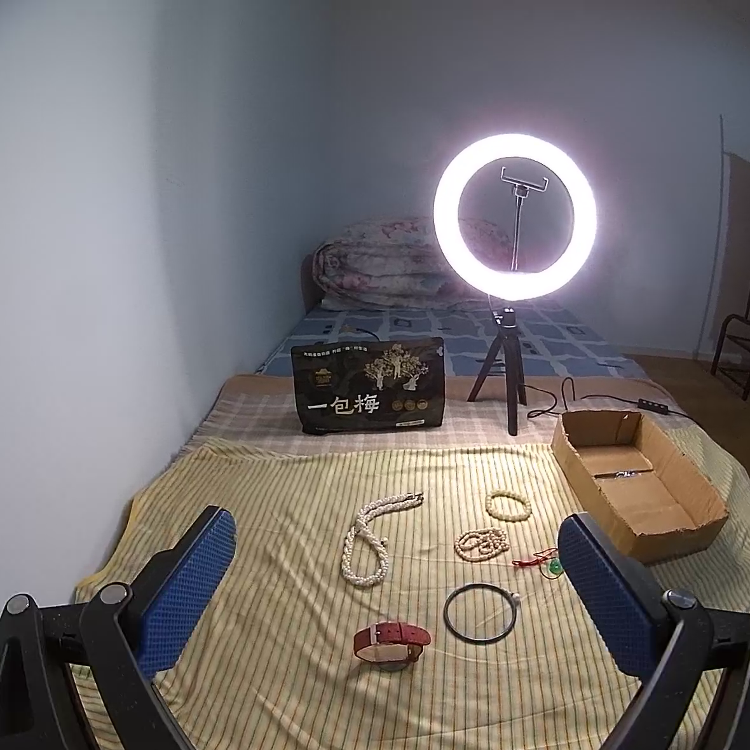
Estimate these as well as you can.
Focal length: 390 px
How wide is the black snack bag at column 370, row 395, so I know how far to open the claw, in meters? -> 0.143 m
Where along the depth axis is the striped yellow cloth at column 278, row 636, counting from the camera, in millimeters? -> 309 mm
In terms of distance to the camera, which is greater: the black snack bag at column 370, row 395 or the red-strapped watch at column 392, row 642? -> the black snack bag
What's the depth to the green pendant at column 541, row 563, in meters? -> 0.384 m
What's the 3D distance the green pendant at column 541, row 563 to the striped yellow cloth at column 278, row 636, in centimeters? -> 28.6 cm
